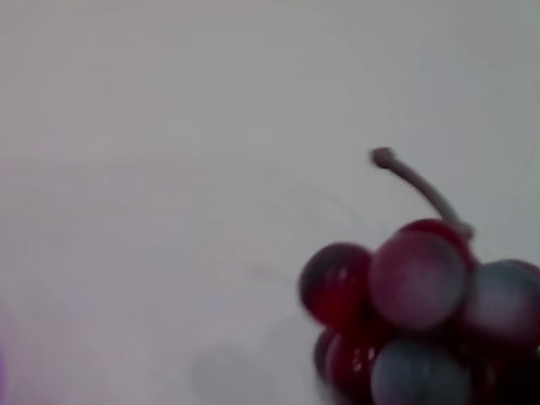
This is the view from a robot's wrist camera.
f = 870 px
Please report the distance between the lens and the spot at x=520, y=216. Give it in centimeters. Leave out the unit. 28.0
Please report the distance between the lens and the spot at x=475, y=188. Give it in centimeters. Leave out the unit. 28.7
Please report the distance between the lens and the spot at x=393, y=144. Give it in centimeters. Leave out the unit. 29.7
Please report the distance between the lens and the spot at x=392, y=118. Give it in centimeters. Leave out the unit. 30.4
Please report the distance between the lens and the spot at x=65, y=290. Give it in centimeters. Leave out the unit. 26.6
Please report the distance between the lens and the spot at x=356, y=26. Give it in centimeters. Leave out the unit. 33.6
